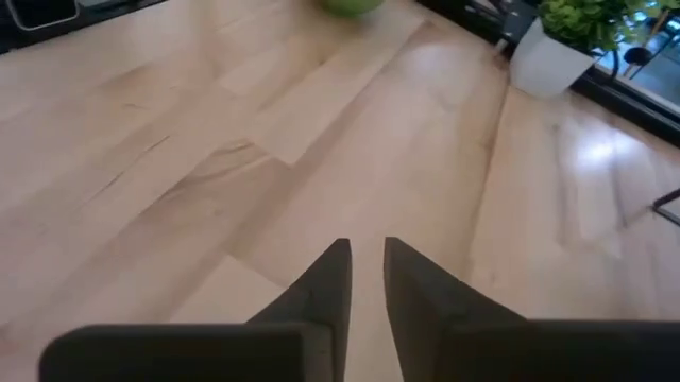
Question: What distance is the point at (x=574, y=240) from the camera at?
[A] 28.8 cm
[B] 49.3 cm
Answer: [A]

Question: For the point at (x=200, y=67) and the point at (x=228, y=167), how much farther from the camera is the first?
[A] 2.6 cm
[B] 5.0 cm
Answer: [B]

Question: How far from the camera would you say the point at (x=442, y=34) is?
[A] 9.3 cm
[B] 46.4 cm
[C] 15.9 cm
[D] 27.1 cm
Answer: [B]

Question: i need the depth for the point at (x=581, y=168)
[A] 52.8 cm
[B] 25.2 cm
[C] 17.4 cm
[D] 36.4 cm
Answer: [D]

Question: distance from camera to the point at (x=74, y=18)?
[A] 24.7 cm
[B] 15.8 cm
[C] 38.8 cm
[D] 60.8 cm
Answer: [A]

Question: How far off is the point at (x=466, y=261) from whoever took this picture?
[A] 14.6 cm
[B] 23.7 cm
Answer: [B]

